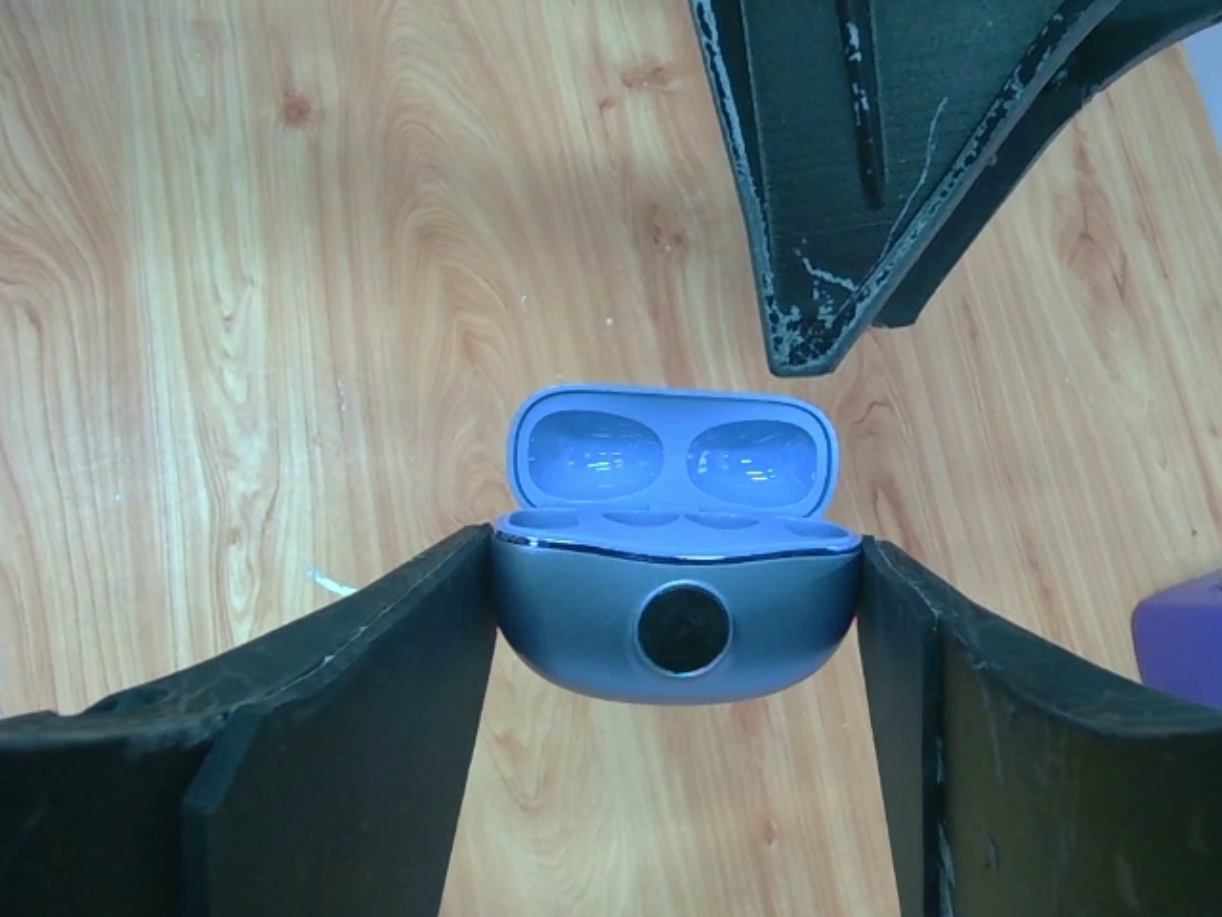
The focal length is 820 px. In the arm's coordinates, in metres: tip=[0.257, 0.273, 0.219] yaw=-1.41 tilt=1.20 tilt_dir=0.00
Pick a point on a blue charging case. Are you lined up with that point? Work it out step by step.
Blue charging case: pixel (674, 572)
Going straight down, the gripper lands at: (676, 552)
Error right in the picture ≈ -0.006 m
Error up in the picture ≈ -0.007 m
Picture right, in the arm's axes = (cos(yaw), sin(yaw)) = (cos(-1.41), sin(-1.41)) = (0.160, -0.987)
Picture up, in the arm's axes = (-sin(yaw), cos(yaw)) = (0.987, 0.160)
Move = error right × picture right + error up × picture up = -0.006 × (0.160, -0.987) + (-0.007) × (0.987, 0.160) = (-0.008, 0.005) m
Target = tip + move = (0.257, 0.273) + (-0.008, 0.005) = (0.249, 0.278) m
Length of the move = √((-0.008)² + 0.005²) = 0.009 m
Lined up (within 0.02 m)? 0.009 < 0.02, so yes
